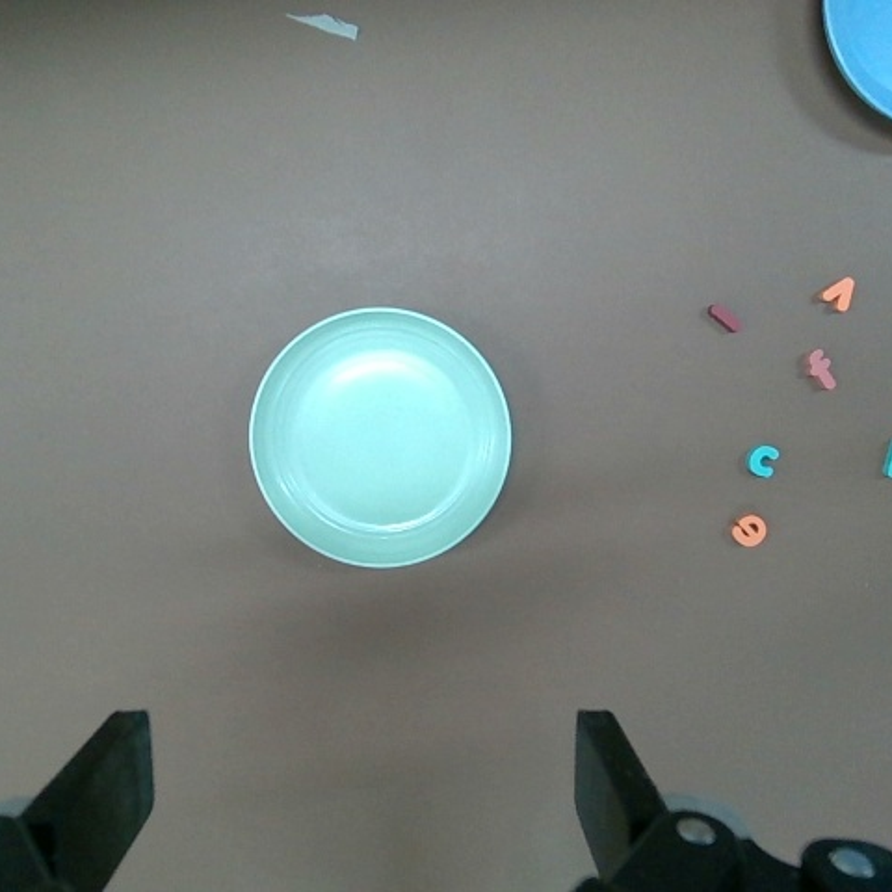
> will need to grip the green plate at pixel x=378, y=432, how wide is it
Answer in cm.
Around 20 cm, I'd say.
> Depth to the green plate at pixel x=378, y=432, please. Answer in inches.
Maybe 22 in.
